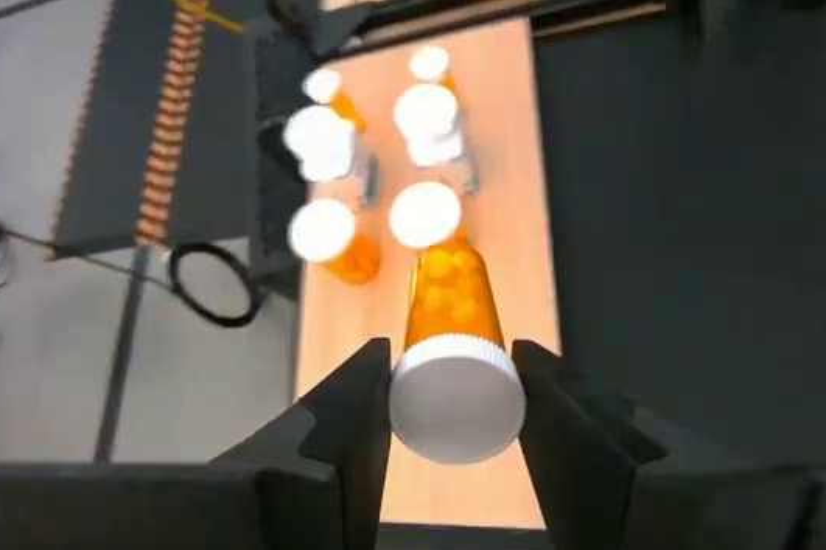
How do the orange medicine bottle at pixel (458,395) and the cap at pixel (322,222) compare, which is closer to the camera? The orange medicine bottle.
